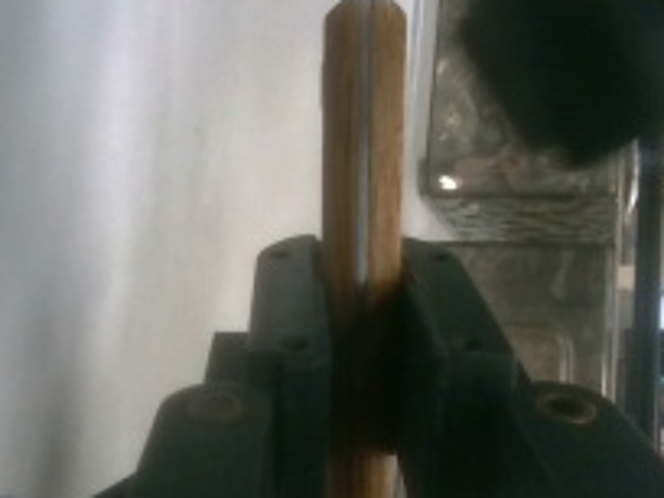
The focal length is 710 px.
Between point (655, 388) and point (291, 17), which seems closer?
point (291, 17)

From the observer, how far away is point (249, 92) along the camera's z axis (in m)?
0.16

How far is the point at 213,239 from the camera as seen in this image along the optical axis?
14.6cm

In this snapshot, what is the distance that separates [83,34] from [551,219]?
9.00 inches

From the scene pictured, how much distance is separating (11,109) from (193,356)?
6.3cm

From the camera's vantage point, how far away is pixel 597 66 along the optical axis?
0.07m

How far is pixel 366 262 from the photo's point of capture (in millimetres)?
82

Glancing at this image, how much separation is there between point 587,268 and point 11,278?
8.61 inches

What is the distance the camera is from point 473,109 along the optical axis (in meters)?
0.29

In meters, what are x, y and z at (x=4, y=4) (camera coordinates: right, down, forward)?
(-0.045, -0.033, 0.094)

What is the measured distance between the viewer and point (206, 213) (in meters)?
0.14

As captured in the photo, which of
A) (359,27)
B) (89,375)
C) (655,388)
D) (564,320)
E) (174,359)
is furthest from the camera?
(655,388)

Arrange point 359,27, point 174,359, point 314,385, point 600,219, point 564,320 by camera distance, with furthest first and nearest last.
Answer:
point 600,219 → point 564,320 → point 174,359 → point 359,27 → point 314,385

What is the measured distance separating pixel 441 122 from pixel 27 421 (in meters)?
0.23

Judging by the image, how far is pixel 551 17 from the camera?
0.07 m

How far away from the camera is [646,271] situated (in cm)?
118.2

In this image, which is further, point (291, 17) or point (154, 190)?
point (291, 17)

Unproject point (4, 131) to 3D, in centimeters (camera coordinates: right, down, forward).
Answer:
(-4.5, -1.6, 9.4)

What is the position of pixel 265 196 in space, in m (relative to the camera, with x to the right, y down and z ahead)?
(-0.016, -0.012, 0.169)

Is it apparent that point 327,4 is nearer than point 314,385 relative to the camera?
No

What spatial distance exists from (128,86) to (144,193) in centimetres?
1.9

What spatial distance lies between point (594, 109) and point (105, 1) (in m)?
0.08

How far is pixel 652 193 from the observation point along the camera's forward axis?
46.30 inches
